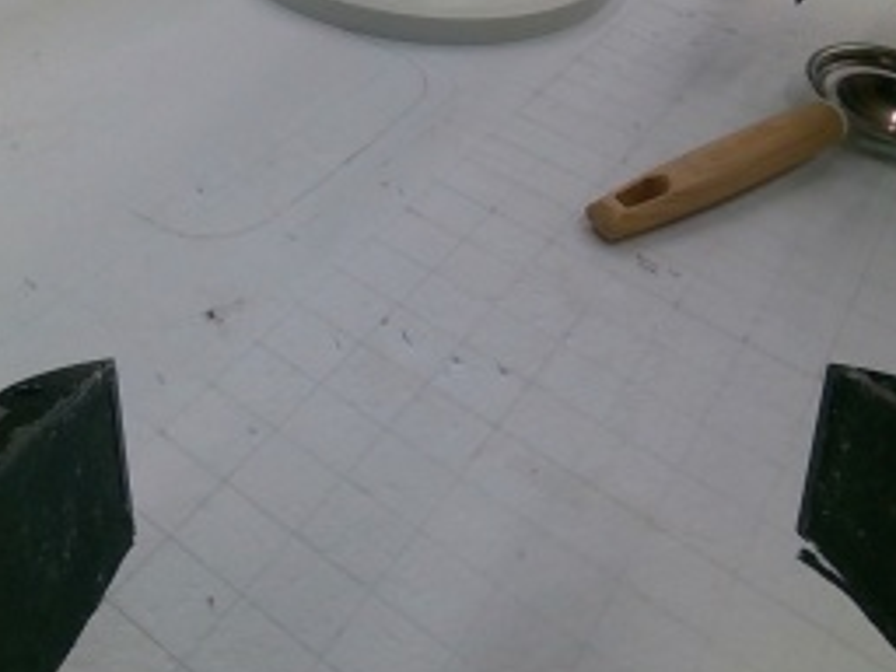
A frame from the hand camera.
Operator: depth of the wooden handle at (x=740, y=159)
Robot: Looks like 27.3 cm.
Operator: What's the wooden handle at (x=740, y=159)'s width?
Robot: Roughly 2.2 cm.
